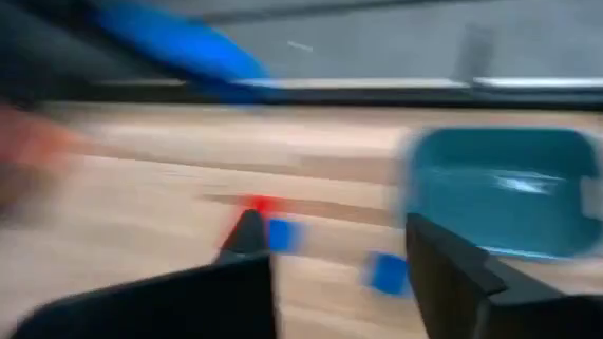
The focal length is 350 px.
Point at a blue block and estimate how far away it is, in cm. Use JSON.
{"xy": [388, 279], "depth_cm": 31.0}
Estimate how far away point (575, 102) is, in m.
0.329
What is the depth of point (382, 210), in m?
0.348
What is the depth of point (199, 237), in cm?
39.8
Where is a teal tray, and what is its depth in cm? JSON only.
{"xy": [493, 177], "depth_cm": 32.3}
